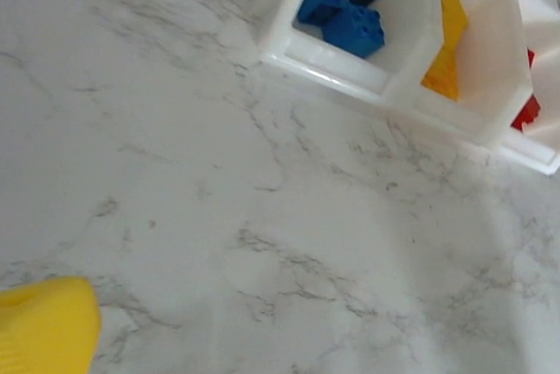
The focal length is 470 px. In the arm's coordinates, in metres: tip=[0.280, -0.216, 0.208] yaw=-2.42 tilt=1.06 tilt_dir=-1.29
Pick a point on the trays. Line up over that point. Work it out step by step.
Trays: at (406, 103)
Where the gripper would land: (103, 329)
Gap right in the picture ≈ 0.190 m
Gap up in the picture ≈ 0.182 m
Picture right, in the arm's axes = (cos(yaw), sin(yaw)) = (cos(-2.42), sin(-2.42)) = (-0.751, -0.661)
Picture up, in the arm's axes = (-sin(yaw), cos(yaw)) = (0.661, -0.751)
Move = gap right * picture right + gap up * picture up = 0.190 * (-0.751, -0.661) + 0.182 * (0.661, -0.751) = (-0.022, -0.262) m
Target = tip + move = (0.280, -0.216) + (-0.022, -0.262) = (0.258, -0.478) m
Distance to move = sqrt((-0.022)^2 + (-0.262)^2) = 0.263 m
Lined up already (within 0.02 m)? 0.263 >= 0.02, so no
